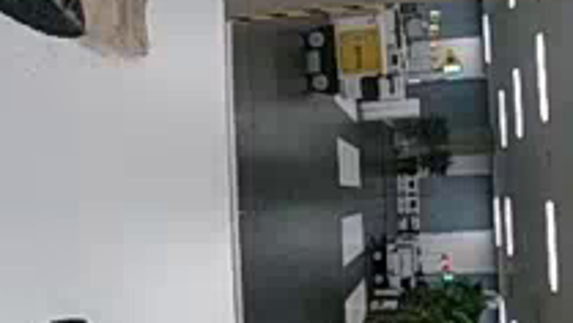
<question>Looking at this photo, what's the depth of the point at column 478, row 261? [cm]</question>
<answer>Roughly 932 cm.</answer>
<question>please estimate depth for the point at column 138, row 39
[cm]</question>
<answer>Roughly 44 cm.</answer>
<question>Guess how far the point at column 132, row 1 is from the lens. [cm]</question>
<answer>Roughly 43 cm.</answer>
<question>please estimate depth for the point at column 366, row 34
[cm]</question>
<answer>Roughly 498 cm.</answer>
<question>What is the distance between the camera and the point at column 418, row 318? [cm]</question>
<answer>Roughly 838 cm.</answer>
